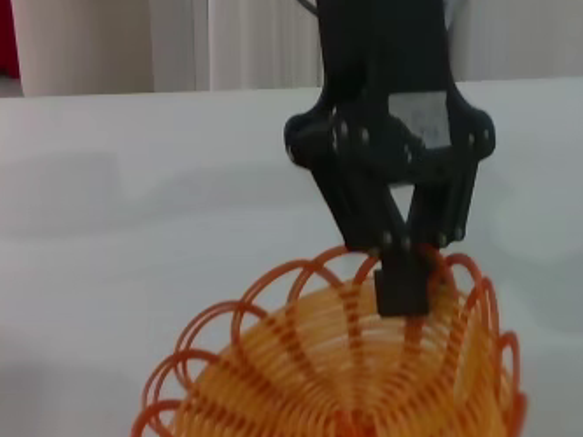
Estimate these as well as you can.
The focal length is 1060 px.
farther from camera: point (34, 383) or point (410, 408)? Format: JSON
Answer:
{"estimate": "point (34, 383)"}
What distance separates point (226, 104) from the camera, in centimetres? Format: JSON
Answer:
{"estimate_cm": 80.7}
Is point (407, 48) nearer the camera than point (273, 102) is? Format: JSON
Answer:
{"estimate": true}
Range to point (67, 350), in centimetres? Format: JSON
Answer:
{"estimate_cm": 47.8}
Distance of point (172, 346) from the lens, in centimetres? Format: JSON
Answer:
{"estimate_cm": 48.1}
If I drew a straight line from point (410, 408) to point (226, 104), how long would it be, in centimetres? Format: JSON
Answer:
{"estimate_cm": 46.2}
